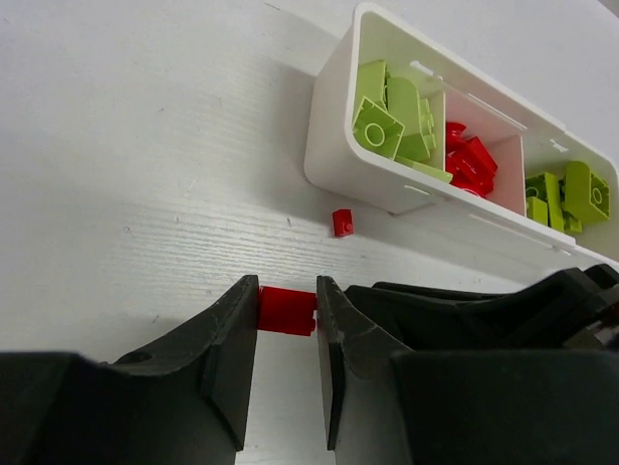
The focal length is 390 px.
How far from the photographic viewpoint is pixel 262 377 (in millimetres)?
208

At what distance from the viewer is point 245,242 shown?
0.220 metres

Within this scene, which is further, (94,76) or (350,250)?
(350,250)

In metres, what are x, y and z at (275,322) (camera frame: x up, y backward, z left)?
(-0.031, -0.137, 0.012)

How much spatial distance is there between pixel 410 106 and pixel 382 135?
4.0 centimetres

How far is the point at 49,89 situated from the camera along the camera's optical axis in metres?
0.186

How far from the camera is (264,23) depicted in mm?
259

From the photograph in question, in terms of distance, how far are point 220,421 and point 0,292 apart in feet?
0.453

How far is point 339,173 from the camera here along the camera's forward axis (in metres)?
0.220

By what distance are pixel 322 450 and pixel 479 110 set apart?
0.824 ft

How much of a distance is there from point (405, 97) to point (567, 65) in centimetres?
35.8

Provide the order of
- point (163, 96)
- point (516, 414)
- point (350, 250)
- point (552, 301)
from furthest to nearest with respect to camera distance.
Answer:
point (350, 250) → point (163, 96) → point (552, 301) → point (516, 414)

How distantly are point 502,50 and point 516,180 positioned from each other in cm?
18.4

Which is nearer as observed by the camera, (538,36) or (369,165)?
(369,165)

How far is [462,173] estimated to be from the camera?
0.990 ft

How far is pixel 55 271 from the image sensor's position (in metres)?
0.171

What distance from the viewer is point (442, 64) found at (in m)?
0.250

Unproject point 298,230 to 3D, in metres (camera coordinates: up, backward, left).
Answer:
(0.001, -0.238, 0.006)

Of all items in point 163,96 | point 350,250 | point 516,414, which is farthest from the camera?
point 350,250

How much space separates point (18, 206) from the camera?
170 millimetres

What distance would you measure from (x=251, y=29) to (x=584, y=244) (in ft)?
1.071

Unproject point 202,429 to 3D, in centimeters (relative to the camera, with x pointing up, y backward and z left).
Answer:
(-3.3, -6.5, 1.8)

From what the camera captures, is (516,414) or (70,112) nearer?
(516,414)
